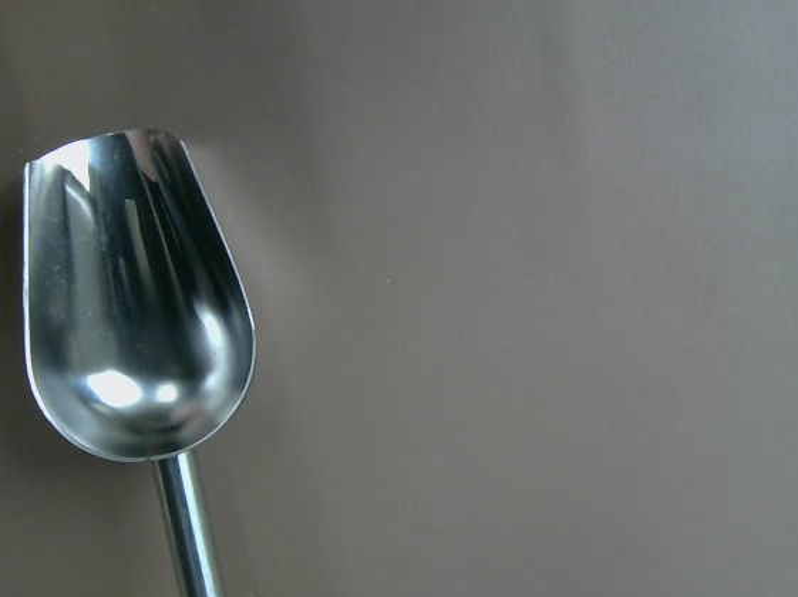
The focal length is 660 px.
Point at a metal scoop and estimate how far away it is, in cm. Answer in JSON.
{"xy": [140, 344], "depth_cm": 30.8}
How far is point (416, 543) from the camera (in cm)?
35.5
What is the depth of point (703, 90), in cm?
32.7
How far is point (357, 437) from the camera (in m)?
0.34
